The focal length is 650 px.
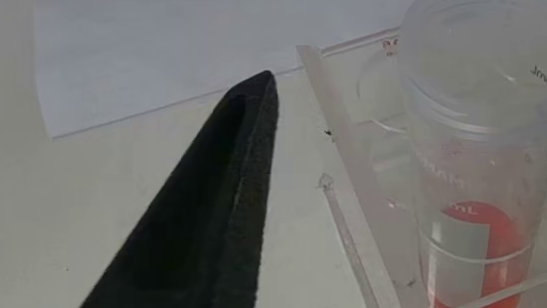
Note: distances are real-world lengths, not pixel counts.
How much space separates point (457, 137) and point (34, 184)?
7.83 inches

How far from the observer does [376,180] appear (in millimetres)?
232

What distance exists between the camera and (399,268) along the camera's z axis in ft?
0.689

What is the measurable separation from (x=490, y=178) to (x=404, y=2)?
0.188 m

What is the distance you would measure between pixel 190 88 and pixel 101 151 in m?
0.042

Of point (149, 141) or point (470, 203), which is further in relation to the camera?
point (149, 141)

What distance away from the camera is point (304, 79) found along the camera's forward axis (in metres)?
0.268

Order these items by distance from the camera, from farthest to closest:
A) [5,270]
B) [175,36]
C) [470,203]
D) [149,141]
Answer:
[175,36] > [149,141] > [5,270] > [470,203]

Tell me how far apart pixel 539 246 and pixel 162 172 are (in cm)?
13.9

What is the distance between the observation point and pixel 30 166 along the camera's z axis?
26.8cm

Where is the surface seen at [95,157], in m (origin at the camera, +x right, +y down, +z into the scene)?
(-0.067, 0.001, 0.265)

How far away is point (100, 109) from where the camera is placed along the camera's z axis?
27.5cm

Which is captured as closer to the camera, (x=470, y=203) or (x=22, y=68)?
(x=470, y=203)

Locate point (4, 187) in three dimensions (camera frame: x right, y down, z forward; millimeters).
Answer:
(-99, 12, 264)

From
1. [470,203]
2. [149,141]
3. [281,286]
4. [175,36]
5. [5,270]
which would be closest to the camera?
[470,203]

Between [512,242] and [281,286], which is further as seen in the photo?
[281,286]

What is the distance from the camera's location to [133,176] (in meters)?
0.256

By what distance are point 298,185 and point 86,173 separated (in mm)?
81

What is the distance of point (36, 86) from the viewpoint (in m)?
0.285

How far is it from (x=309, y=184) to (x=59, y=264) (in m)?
0.089

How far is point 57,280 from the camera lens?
236 mm

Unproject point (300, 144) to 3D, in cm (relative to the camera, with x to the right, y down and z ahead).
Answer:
(1.1, -0.4, 25.0)

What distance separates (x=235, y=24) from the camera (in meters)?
0.290
